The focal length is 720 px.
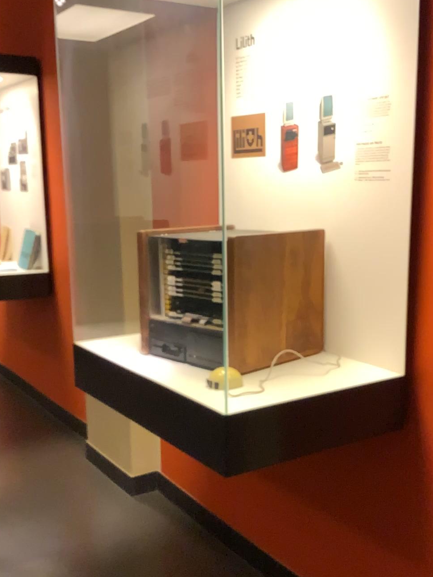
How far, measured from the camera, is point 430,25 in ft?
5.77

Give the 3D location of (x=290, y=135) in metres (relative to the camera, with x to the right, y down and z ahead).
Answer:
(0.23, -0.47, 2.24)

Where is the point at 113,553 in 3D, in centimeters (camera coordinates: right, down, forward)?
(-40, 102, 274)

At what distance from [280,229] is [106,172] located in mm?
1123

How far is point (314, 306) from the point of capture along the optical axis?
2059mm

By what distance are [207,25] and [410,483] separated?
172cm

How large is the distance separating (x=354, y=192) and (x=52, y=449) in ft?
8.19

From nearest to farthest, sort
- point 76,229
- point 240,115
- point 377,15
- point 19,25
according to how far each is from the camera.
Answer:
point 377,15 → point 240,115 → point 76,229 → point 19,25

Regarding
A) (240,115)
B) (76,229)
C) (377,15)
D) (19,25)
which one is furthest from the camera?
(19,25)

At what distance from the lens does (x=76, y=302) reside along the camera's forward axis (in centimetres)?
353

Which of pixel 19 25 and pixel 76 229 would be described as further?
pixel 19 25

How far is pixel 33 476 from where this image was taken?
3.50 m

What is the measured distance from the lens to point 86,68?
3253mm

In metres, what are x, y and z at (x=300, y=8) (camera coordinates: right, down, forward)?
(0.25, -0.82, 2.14)

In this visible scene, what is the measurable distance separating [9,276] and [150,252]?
226 centimetres

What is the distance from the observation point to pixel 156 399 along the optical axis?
189 cm

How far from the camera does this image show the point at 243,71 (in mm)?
2424

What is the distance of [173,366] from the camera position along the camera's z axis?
6.58 feet

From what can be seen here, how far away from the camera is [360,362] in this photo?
6.55ft

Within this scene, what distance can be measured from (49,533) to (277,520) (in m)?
1.00

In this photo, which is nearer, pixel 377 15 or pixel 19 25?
pixel 377 15

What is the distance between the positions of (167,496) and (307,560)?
3.26 feet
